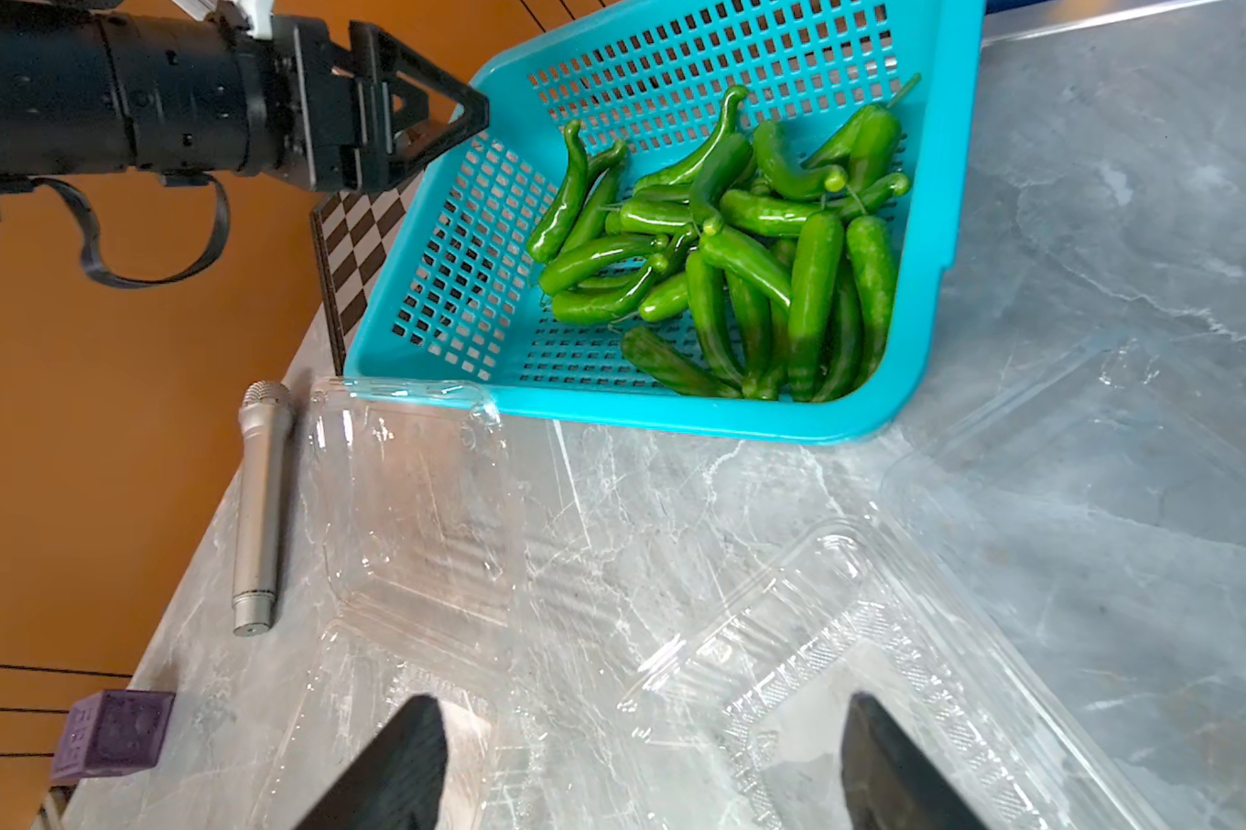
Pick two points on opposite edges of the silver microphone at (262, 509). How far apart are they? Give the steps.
True span: about 22.5 cm
Opposite edges: (258, 633), (267, 380)
Apparent span = sqrt((267 - 258)^2 + (633 - 380)^2) = 253 px
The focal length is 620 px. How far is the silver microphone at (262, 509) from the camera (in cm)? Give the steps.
Depth = focal length * true span / apparent span = 620 * 22.5 / 253 = 55.1 cm
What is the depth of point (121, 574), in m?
0.621
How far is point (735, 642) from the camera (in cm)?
29.9
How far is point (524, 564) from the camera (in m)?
0.392
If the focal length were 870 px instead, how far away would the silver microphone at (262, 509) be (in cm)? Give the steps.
Depth = focal length * true span / apparent span = 870 * 22.5 / 253 = 77.4 cm
